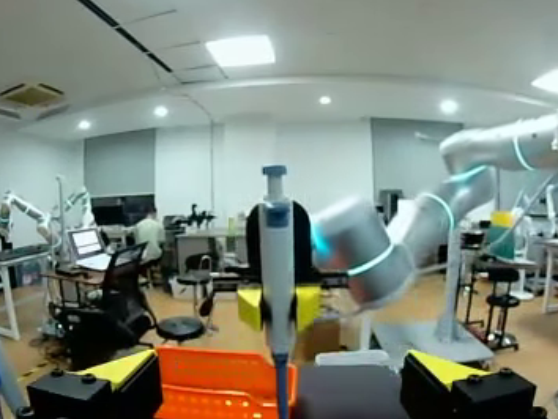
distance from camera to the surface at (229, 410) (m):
0.5
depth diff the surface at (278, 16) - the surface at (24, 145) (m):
-1.8
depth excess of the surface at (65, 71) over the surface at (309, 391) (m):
2.2
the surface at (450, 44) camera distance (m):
2.6
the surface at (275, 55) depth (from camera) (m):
3.2
